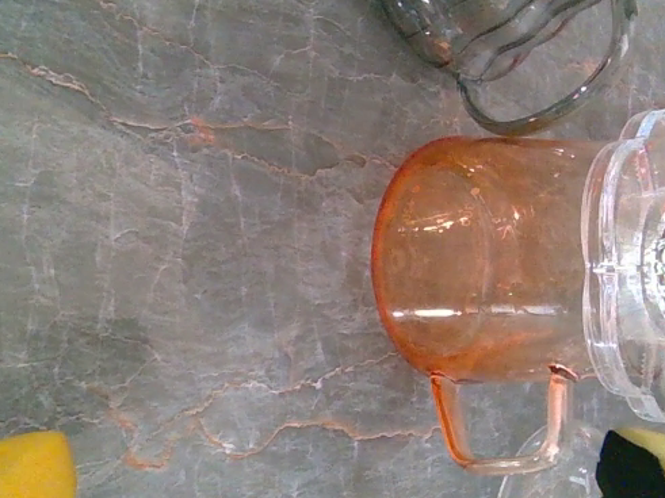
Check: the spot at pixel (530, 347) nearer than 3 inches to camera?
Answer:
No
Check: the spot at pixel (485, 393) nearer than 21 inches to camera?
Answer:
Yes
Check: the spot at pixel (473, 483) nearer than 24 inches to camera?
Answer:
Yes
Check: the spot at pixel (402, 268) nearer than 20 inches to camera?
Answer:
Yes
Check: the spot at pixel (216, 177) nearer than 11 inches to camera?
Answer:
Yes
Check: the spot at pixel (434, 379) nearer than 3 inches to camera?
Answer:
No
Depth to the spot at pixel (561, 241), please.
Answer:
6.1 inches
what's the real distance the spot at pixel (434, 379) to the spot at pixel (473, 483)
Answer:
3.4 inches
